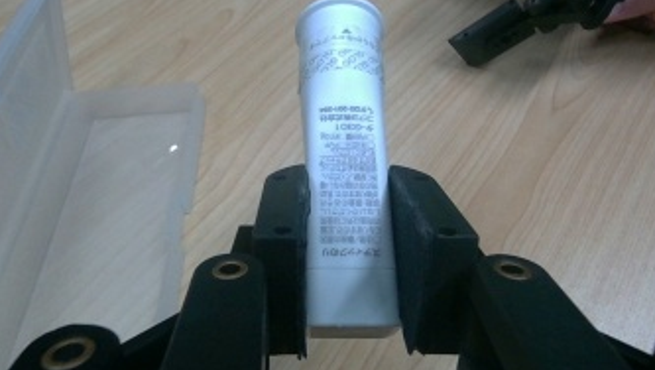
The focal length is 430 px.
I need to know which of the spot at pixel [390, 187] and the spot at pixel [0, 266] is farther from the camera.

the spot at pixel [0, 266]

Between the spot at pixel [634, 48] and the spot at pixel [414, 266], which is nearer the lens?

the spot at pixel [414, 266]

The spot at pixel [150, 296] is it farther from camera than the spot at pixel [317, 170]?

yes

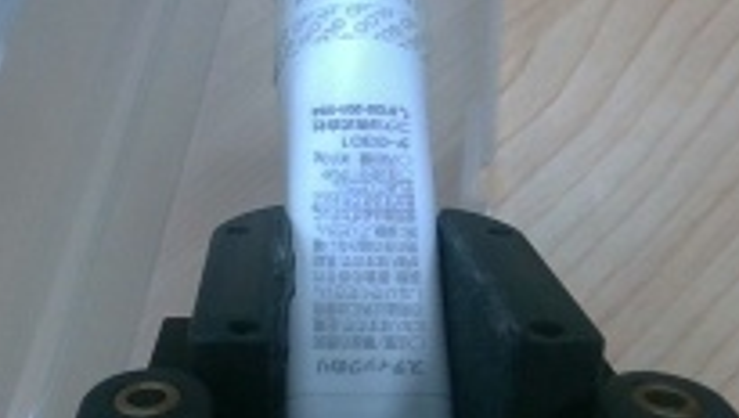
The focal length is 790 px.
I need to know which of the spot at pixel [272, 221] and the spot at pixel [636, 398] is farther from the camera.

the spot at pixel [272, 221]

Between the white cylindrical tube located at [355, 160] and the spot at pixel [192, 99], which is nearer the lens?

the white cylindrical tube located at [355, 160]

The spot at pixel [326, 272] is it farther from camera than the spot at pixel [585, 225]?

no

